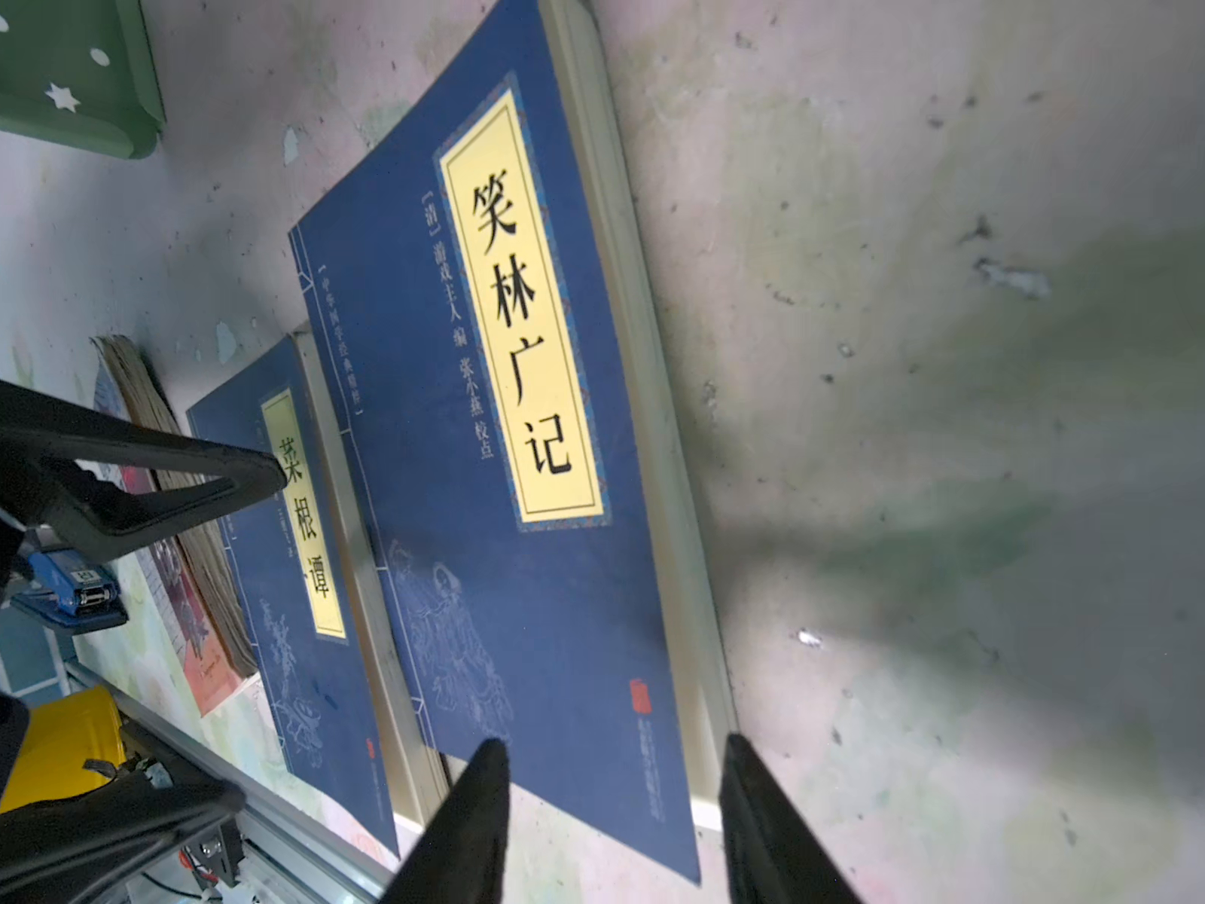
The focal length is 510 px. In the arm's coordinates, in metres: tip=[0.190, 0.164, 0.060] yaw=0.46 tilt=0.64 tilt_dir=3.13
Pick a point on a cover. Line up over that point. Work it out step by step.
Cover: at (446, 255)
Where the gripper would land: (667, 688)
Gap right in the picture: about -0.066 m
Gap up in the picture: about 0.095 m
Picture right, in the arm's axes = (cos(yaw), sin(yaw)) = (cos(0.46), sin(0.46)) = (0.896, 0.444)
Picture up, in the arm's axes = (-sin(yaw), cos(yaw)) = (-0.444, 0.896)
Move = gap right * picture right + gap up * picture up = -0.066 * (0.896, 0.444) + 0.095 * (-0.444, 0.896) = (-0.101, 0.056) m
Target = tip + move = (0.190, 0.164) + (-0.101, 0.056) = (0.089, 0.220) m
Distance to move = sqrt((-0.101)^2 + 0.056^2) = 0.115 m
Lined up before moving (within 0.02 m)? 0.115 >= 0.02, so no
